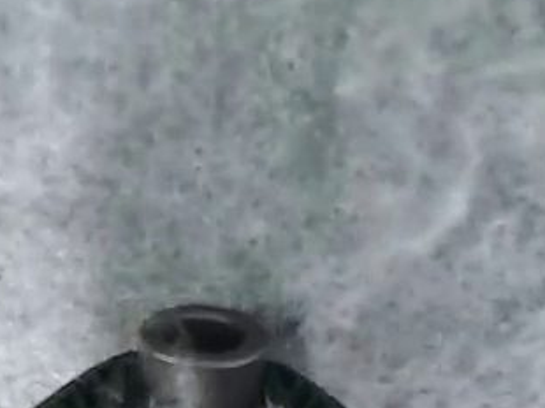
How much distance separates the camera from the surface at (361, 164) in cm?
Approximately 10.9 cm.
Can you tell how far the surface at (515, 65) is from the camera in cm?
Approximately 10.4 cm.
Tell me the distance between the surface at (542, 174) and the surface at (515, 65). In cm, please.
Approximately 1.6 cm.
